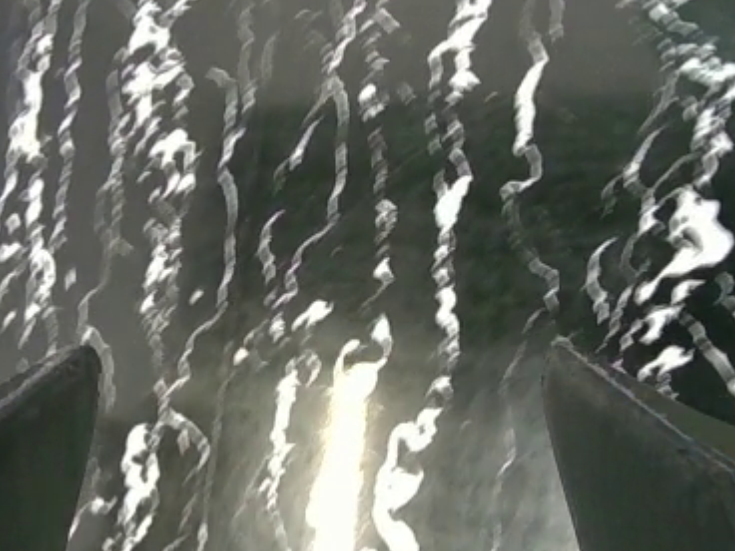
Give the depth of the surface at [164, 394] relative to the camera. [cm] 48.5 centimeters
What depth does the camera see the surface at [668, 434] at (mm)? 101 millimeters
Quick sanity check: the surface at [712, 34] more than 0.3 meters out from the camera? yes
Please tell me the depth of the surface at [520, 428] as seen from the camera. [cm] 40.7 centimeters
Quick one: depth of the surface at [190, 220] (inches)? 19.4 inches
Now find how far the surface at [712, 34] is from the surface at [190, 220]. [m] 0.312 meters
